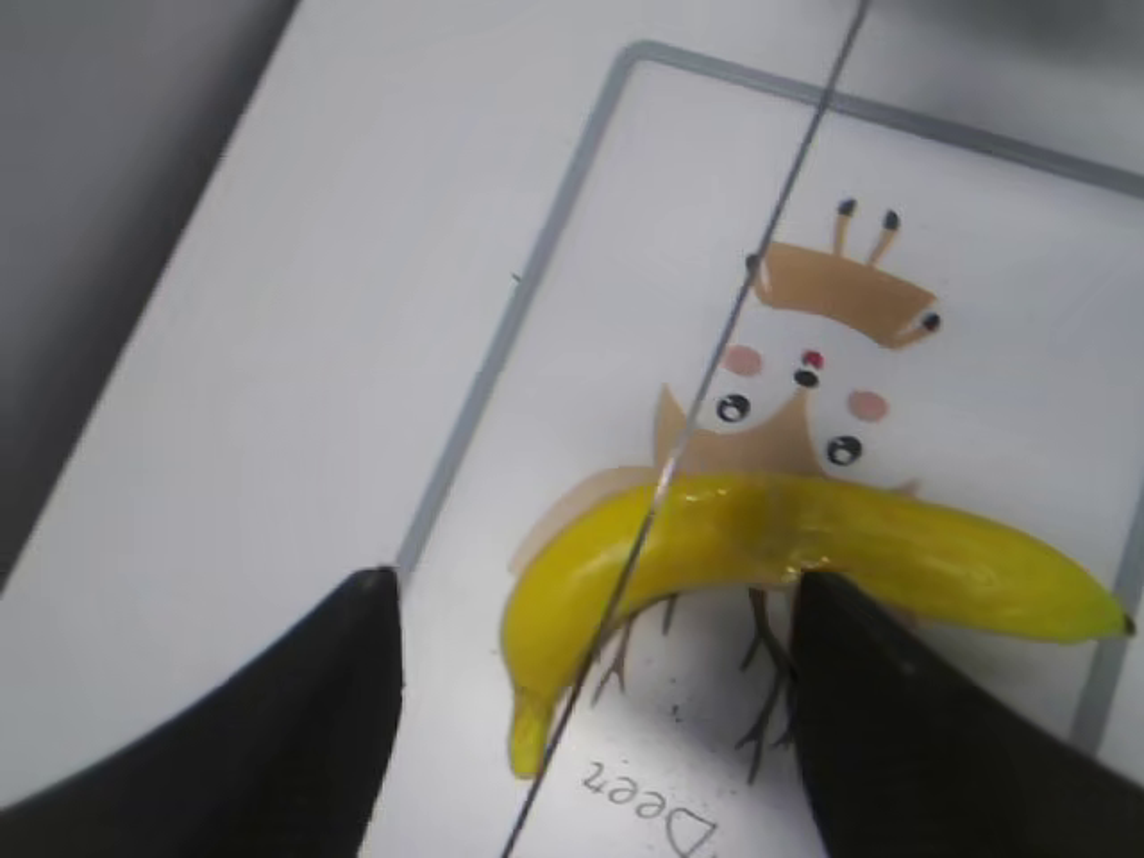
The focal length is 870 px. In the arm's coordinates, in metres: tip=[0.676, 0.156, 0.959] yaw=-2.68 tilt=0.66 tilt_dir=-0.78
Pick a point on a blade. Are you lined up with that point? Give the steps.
Blade: at (669, 469)
Where the gripper would land, going straight down: (714, 641)
Error right in the image ≈ -0.014 m
Error up in the image ≈ 0.056 m
Image right, in the arm's axes = (cos(yaw), sin(yaw)) = (cos(-2.68), sin(-2.68)) = (-0.895, -0.445)
Image up, in the arm's axes = (-sin(yaw), cos(yaw)) = (0.445, -0.895)
Move = error right × image right + error up × image up = -0.014 × (-0.895, -0.445) + 0.056 × (0.445, -0.895) = (0.037, -0.044) m
Target = tip + move = (0.676, 0.156) + (0.037, -0.044) = (0.713, 0.112) m
Length of the move = √(0.037² + (-0.044)²) = 0.057 m
Lined up (within 0.02 m)? 0.057 ≥ 0.02, so no
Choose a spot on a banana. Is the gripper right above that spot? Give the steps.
Banana: at (948, 563)
Where the gripper would land, going straight down: (714, 641)
Error right in the image ≈ 0.068 m
Error up in the image ≈ 0.022 m
Image right, in the arm's axes = (cos(yaw), sin(yaw)) = (cos(-2.68), sin(-2.68)) = (-0.895, -0.445)
Image up, in the arm's axes = (-sin(yaw), cos(yaw)) = (0.445, -0.895)
Move = error right × image right + error up × image up = 0.068 × (-0.895, -0.445) + 0.022 × (0.445, -0.895) = (-0.051, -0.050) m
Target = tip + move = (0.676, 0.156) + (-0.051, -0.050) = (0.625, 0.106) m
Length of the move = √((-0.051)² + (-0.050)²) = 0.071 m
Lined up (within 0.02 m)? 0.071 ≥ 0.02, so no
